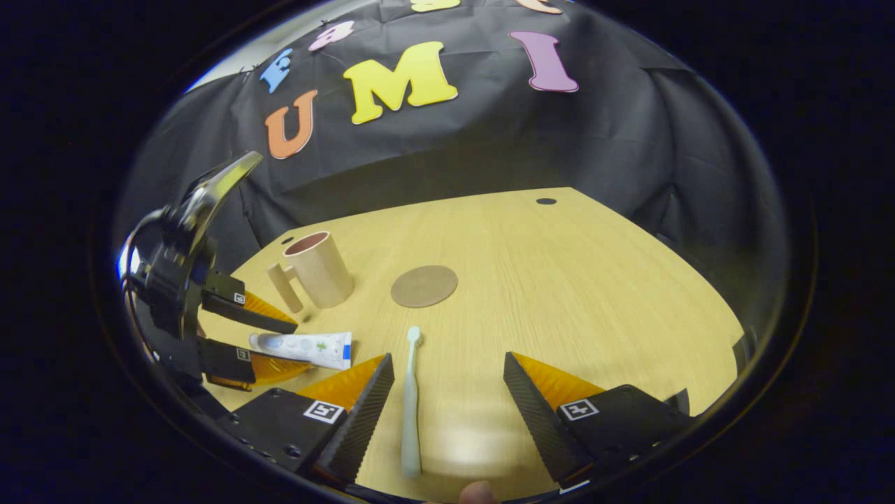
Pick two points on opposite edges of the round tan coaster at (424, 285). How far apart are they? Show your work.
Real span ~ 9.0 cm
Edge pixels: (392, 294), (457, 278)
Apparent span = sqrt((457 - 392)**2 + (294 - 278)**2) = 67 px
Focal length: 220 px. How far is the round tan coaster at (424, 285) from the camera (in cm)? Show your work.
Depth = focal length * real span / apparent span = 220 * 9.0 / 67 = 29.6 cm
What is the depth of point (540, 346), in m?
0.177
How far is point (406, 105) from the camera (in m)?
0.507
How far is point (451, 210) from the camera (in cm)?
55.1
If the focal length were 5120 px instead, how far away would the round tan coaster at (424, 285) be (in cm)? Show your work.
Depth = focal length * real span / apparent span = 5120 * 9.0 / 67 = 687.8 cm
